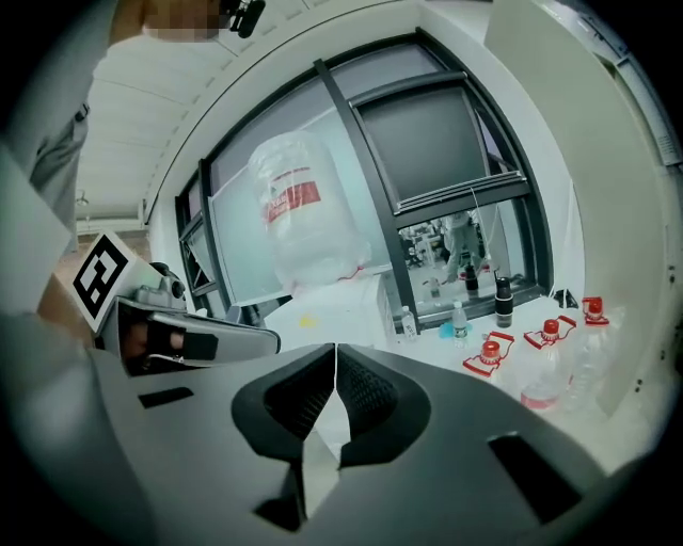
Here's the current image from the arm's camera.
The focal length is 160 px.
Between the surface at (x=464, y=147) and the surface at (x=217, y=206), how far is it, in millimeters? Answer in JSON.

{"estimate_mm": 2229}

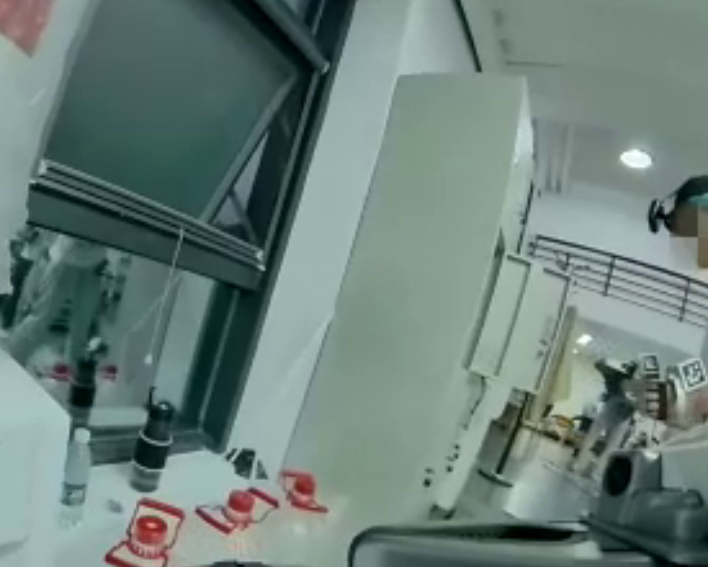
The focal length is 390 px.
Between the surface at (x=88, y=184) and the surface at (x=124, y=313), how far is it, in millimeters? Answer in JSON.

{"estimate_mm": 542}

